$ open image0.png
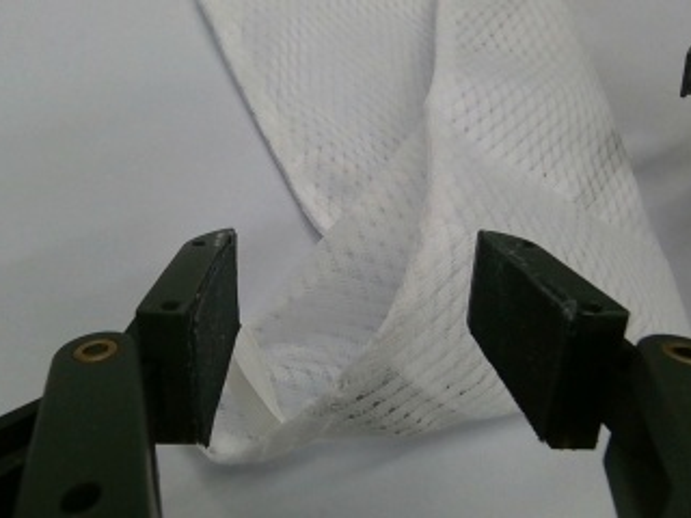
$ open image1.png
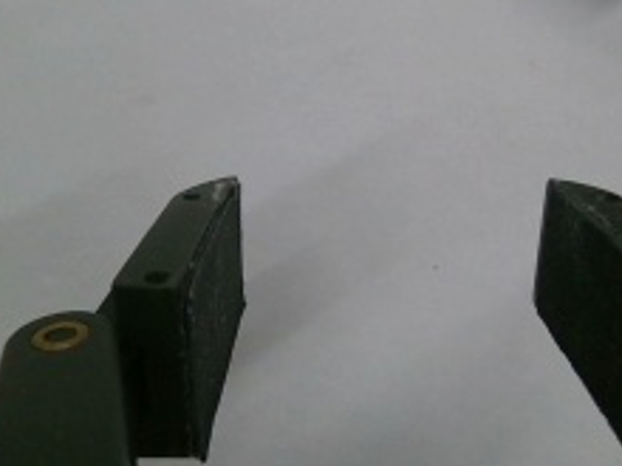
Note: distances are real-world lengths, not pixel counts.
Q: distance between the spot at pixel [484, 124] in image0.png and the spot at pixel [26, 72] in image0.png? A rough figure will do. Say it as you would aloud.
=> twenty centimetres
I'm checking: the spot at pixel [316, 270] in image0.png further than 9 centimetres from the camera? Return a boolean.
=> true
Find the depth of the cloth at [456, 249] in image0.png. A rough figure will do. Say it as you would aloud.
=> nineteen centimetres
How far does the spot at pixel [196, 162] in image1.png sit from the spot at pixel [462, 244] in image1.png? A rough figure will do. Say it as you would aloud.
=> seven centimetres
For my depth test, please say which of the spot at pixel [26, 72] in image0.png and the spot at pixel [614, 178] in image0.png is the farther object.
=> the spot at pixel [614, 178] in image0.png
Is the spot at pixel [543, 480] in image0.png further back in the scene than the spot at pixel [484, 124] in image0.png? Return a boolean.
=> false
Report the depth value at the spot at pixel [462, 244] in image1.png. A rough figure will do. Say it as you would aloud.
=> fifteen centimetres
